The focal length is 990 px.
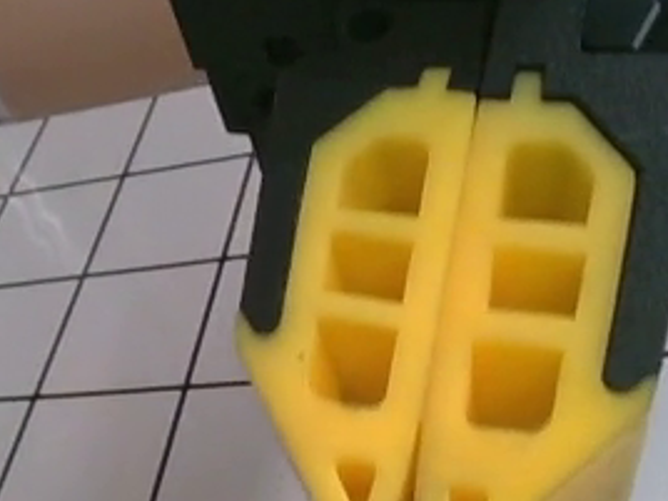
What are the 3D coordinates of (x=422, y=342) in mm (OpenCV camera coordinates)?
(10, 11, 118)

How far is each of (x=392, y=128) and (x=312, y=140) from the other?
1.0 cm

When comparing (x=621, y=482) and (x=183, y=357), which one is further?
(x=183, y=357)

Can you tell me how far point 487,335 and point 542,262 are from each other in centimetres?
1.1

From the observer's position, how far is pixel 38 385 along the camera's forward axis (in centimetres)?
57.1

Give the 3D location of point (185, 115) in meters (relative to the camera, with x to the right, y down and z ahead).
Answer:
(-0.110, -0.098, 0.736)

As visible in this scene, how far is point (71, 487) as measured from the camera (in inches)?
19.88

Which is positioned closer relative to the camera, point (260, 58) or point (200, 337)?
point (260, 58)

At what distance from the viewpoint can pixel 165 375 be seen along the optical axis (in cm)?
54.7

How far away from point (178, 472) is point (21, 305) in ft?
0.671

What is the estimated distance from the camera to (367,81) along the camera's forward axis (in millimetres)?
131

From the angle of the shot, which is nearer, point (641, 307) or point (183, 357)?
point (641, 307)

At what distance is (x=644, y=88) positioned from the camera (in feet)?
0.400

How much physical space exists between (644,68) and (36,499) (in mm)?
455

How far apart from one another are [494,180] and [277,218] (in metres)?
0.027

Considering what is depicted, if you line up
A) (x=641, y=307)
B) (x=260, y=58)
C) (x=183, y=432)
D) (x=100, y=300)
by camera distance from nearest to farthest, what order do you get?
1. (x=641, y=307)
2. (x=260, y=58)
3. (x=183, y=432)
4. (x=100, y=300)

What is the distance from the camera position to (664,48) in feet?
0.424

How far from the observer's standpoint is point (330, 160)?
0.128 m

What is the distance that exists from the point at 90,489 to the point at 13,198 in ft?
0.995

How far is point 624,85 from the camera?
12.3 centimetres

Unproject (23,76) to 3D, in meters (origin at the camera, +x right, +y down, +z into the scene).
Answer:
(-0.276, -0.155, 0.880)

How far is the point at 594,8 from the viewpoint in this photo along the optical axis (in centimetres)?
12.8

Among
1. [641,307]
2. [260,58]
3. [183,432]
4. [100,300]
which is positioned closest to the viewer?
[641,307]
